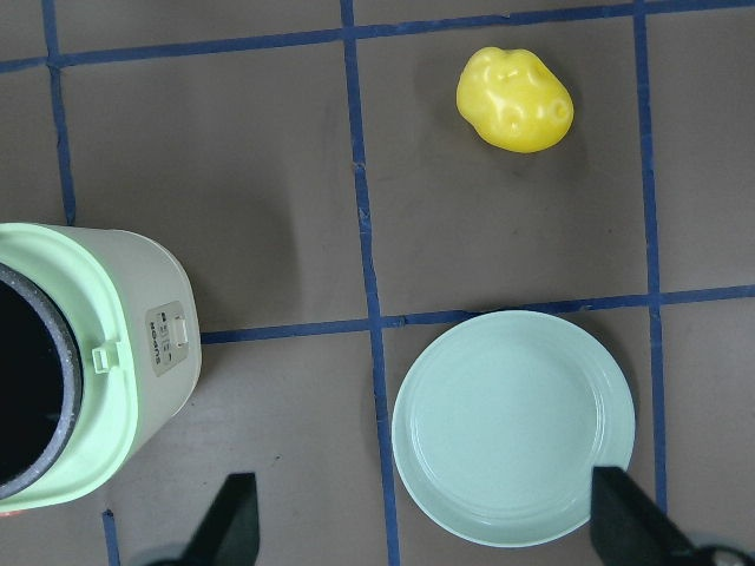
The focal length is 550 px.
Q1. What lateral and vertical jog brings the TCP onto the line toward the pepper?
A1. right 0.086 m; up 0.172 m

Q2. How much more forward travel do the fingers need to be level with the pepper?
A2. 0.264 m

